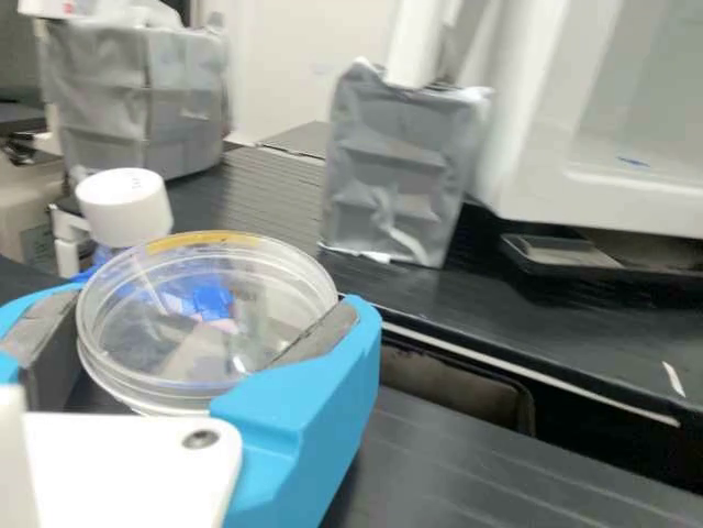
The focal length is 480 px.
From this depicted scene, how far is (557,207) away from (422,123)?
110 millimetres

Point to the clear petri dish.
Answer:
(203, 319)

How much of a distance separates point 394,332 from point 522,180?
13.0 cm

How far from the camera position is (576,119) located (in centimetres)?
29.9

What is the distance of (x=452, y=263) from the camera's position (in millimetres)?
352

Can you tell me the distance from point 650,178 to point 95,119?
429mm

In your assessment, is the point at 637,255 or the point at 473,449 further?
the point at 637,255

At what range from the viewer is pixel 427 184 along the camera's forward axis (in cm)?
31.2

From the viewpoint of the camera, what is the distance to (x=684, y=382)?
25.9 cm

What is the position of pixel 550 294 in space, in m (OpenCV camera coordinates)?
(0.132, 0.021, 0.326)

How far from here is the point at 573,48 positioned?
0.280m

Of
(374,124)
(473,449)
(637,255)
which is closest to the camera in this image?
(473,449)

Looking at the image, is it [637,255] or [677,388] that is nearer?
[677,388]

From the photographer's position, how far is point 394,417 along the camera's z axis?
18.7 centimetres

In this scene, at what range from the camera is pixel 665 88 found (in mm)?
541

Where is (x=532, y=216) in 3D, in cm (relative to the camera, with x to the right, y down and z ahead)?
(11.9, -3.2, 32.4)

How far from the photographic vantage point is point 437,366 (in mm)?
274

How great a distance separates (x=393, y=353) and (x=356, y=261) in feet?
0.258
